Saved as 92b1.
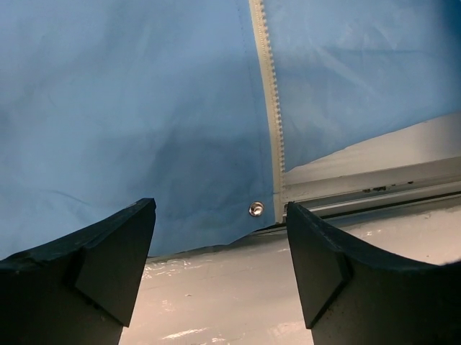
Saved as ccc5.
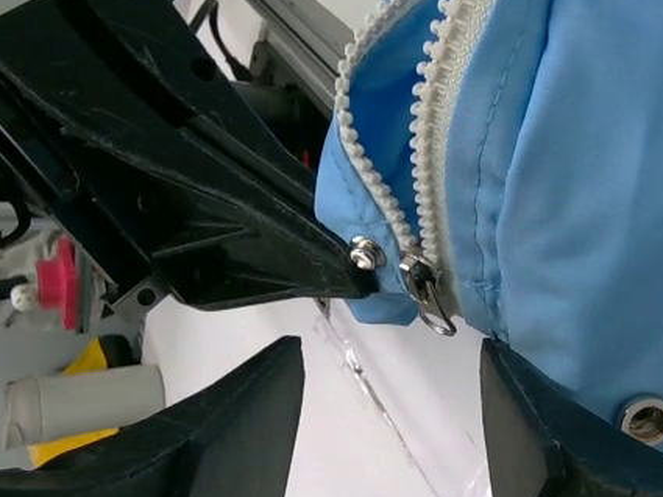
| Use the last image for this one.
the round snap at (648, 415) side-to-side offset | right 5.7 cm |
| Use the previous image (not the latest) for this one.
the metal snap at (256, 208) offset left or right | right 2.3 cm |
